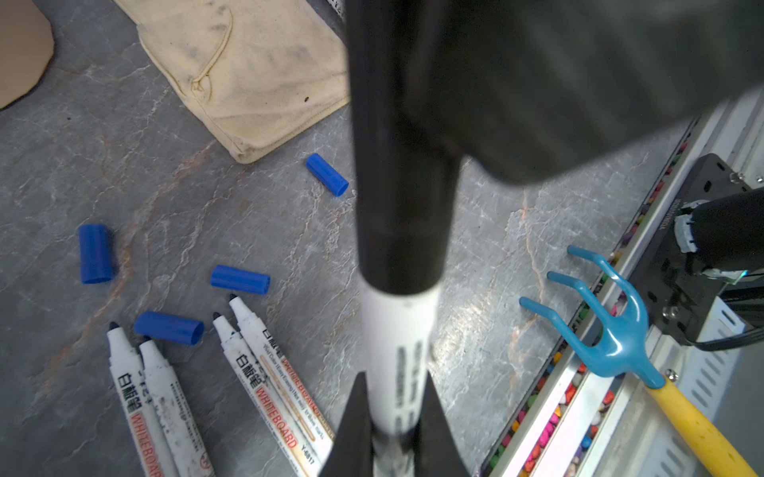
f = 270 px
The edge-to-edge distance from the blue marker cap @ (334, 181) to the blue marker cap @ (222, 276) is 7.3 cm.
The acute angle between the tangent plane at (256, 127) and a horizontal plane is 9°.
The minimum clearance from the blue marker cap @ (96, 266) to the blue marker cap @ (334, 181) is 13.3 cm.
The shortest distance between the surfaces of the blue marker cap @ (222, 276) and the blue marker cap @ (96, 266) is 5.8 cm.
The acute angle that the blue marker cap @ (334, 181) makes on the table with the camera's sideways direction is 42°.
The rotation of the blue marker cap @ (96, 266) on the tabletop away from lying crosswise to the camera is 73°.
